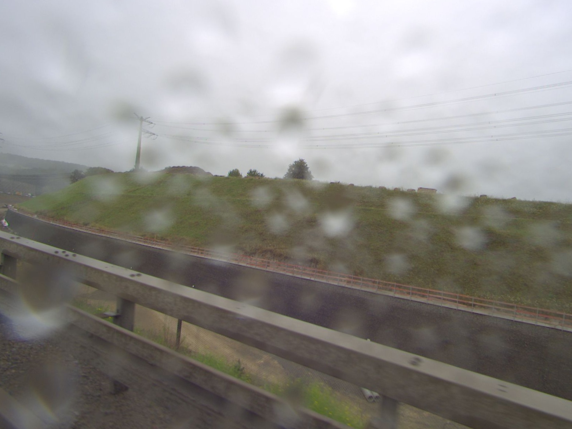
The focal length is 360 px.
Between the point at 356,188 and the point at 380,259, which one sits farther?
the point at 356,188

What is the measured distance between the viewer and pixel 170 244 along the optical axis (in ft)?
226

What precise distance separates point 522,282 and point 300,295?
24436 mm

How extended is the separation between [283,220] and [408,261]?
81.5 feet

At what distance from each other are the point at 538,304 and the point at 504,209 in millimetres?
21625

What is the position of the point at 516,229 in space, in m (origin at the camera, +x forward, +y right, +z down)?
(44.03, 28.71, 1.74)

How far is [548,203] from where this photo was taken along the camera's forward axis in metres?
49.9

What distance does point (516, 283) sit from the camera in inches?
1452

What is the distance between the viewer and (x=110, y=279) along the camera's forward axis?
6316cm

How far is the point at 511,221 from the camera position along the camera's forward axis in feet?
150

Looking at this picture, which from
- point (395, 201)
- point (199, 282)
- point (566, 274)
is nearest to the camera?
point (566, 274)

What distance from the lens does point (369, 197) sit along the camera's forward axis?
215ft

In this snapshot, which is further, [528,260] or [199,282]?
[199,282]

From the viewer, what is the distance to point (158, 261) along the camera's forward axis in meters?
65.1

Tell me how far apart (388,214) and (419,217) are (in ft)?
15.7

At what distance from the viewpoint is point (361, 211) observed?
191 ft

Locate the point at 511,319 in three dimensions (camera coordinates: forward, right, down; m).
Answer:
(31.94, 20.42, 9.12)

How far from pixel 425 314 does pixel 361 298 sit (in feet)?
23.3

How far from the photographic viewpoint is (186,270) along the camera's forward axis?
59.6 m

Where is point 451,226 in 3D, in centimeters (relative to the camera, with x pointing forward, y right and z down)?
(4821, 2248, 163)

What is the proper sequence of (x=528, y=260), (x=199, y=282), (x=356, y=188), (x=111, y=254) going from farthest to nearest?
1. (x=111, y=254)
2. (x=356, y=188)
3. (x=199, y=282)
4. (x=528, y=260)

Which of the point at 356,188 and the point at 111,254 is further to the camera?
the point at 111,254

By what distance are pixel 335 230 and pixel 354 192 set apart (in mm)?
15781
